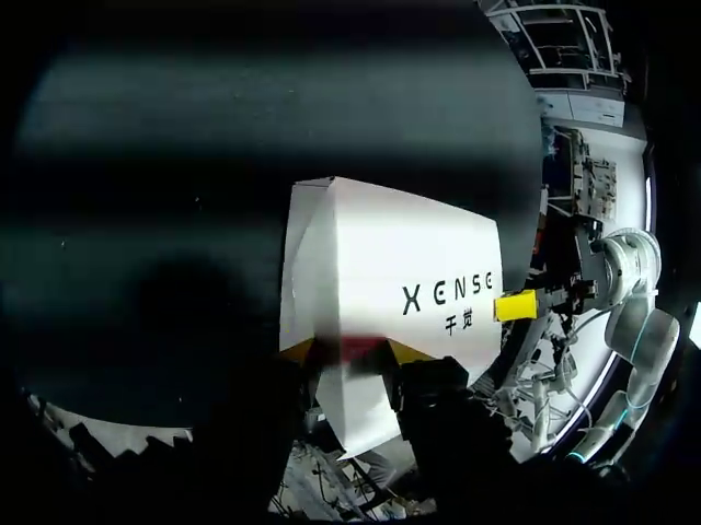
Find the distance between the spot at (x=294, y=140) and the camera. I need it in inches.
It's about 4.9 inches away.
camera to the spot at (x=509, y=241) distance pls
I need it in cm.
The depth is 36.2 centimeters.
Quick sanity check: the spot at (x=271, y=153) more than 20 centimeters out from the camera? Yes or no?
no
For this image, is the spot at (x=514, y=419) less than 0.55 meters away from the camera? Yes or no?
no
